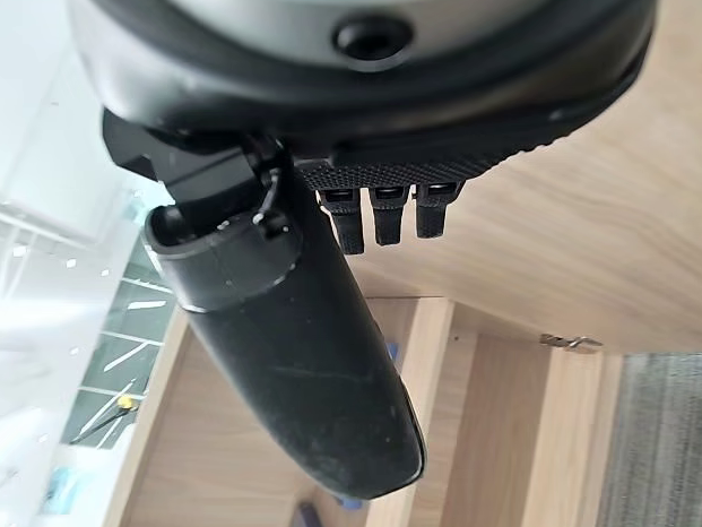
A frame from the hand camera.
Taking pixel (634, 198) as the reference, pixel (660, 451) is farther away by 10.9 inches.
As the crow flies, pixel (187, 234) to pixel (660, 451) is 29.5 inches.
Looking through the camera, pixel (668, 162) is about 8.3 inches away.
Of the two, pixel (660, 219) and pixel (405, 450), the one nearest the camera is pixel (405, 450).
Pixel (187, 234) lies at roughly 2.5 inches from the camera.
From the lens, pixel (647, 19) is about 2.2 inches away.
